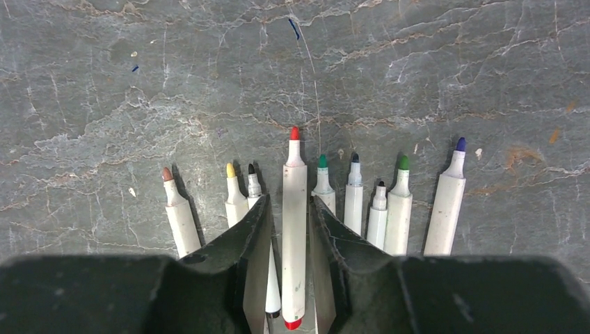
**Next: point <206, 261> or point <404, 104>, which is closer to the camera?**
Point <206, 261>

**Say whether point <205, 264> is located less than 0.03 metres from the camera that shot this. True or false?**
False

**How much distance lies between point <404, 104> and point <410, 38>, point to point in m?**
0.032 metres

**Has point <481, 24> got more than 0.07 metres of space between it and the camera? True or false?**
True

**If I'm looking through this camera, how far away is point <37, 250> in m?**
0.178 metres

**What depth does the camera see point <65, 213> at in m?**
0.173 metres

